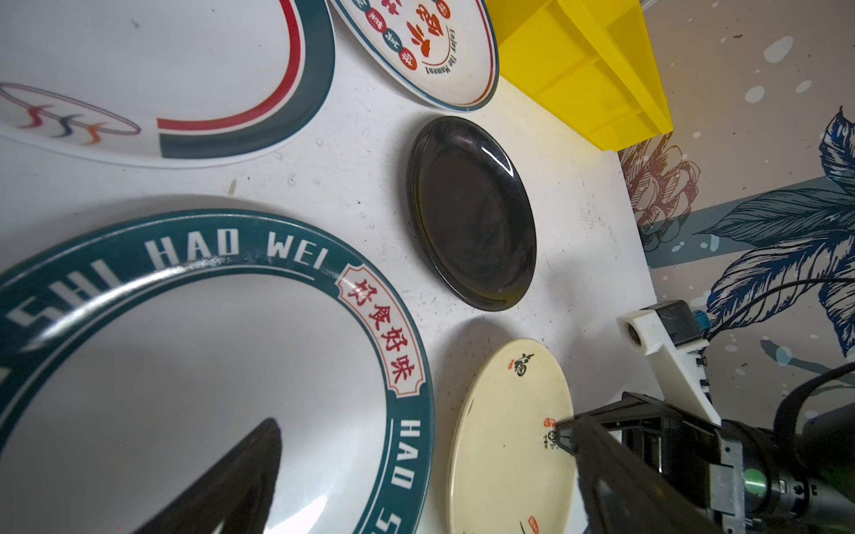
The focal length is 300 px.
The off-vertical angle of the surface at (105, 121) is 66 degrees.
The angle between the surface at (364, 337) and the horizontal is 14 degrees.
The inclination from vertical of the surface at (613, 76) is 12 degrees.
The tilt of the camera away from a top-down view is 42 degrees.
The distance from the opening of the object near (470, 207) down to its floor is 0.015 m.
